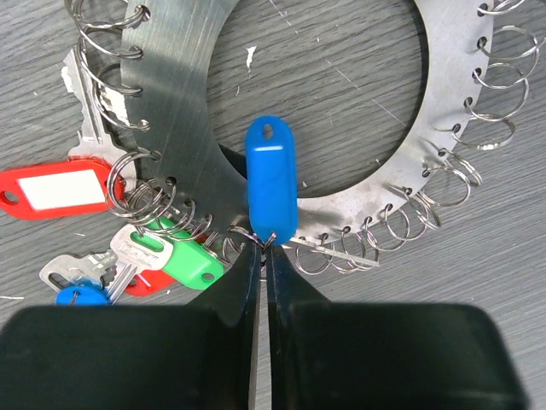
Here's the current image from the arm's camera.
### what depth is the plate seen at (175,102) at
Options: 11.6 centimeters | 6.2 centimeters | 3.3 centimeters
11.6 centimeters

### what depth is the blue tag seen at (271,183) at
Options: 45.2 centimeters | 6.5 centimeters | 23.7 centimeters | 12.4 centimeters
12.4 centimeters

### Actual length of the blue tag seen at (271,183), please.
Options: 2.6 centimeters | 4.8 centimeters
4.8 centimeters

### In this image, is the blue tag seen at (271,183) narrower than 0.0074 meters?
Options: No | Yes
No

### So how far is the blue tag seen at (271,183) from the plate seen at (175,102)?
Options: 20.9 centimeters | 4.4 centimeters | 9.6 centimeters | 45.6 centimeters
4.4 centimeters

